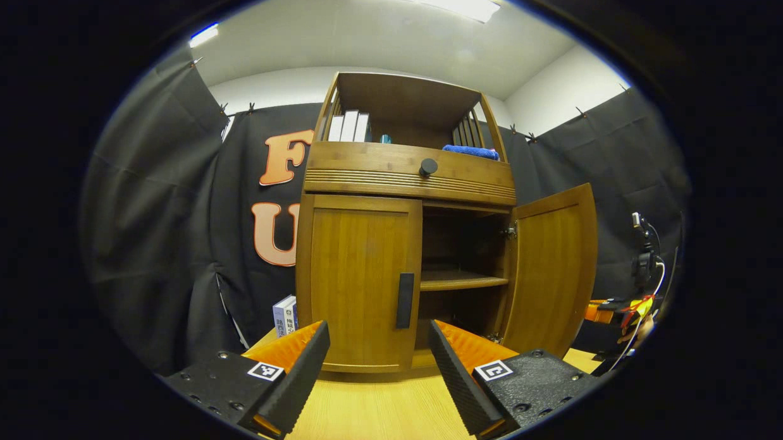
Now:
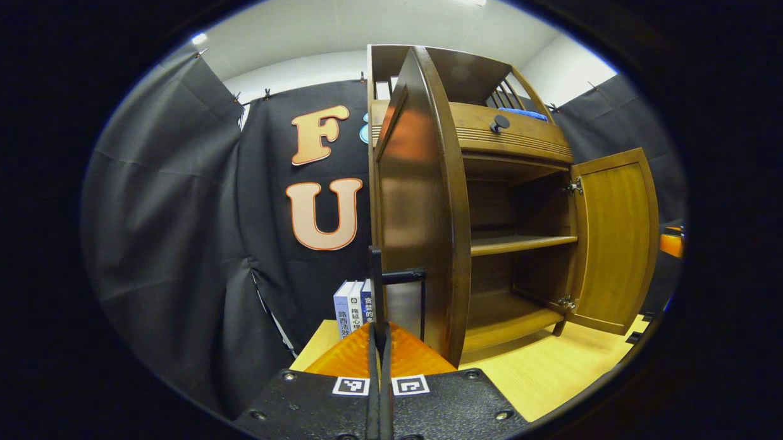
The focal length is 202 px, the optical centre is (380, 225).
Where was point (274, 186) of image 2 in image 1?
[243, 202]
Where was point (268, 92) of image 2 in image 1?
[252, 106]
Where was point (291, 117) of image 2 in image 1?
[266, 136]
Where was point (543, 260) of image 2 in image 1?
[479, 295]
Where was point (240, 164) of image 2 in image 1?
[217, 176]
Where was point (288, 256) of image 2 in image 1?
[250, 267]
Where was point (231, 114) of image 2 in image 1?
[216, 126]
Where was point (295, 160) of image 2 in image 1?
[262, 181]
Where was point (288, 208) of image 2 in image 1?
[252, 224]
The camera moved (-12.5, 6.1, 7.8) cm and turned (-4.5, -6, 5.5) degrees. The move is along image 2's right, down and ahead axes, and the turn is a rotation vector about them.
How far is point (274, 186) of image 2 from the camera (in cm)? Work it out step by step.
Same point in image 1: (243, 202)
Lens distortion: too large to triangulate
Depth by eye ≈ 81.9 cm
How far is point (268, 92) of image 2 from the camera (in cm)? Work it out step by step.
Same point in image 1: (252, 106)
Lens distortion: too large to triangulate
Depth by eye ≈ 82.7 cm
